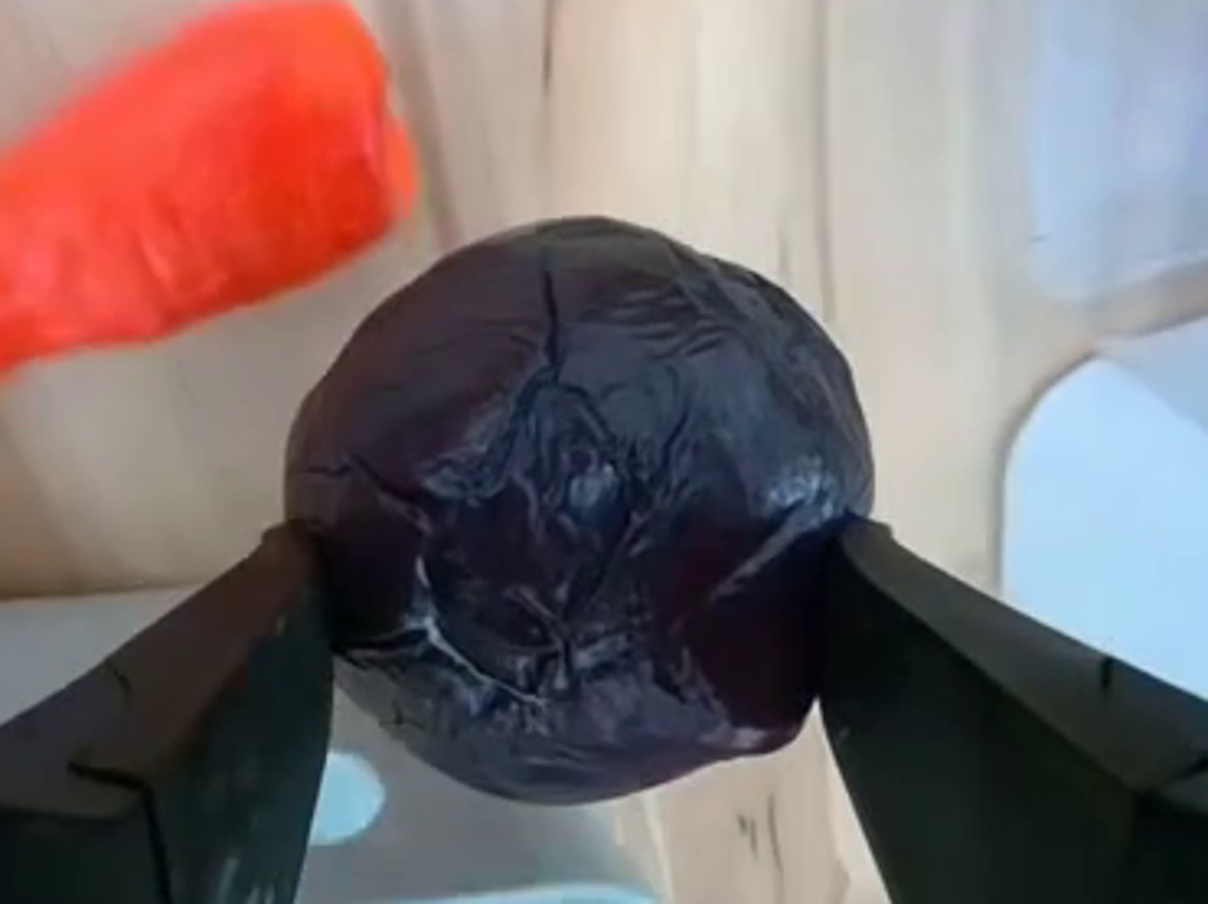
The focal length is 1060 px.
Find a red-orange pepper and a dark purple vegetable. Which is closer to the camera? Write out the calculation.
Red-orange pepper: pixel (207, 181), depth ≈ 13.1 cm
Dark purple vegetable: pixel (576, 484), depth ≈ 9.3 cm
Comparison: 9.3 < 13.1
Answer: dark purple vegetable
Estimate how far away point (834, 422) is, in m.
0.101
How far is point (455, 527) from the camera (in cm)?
9.3
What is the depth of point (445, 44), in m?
0.165
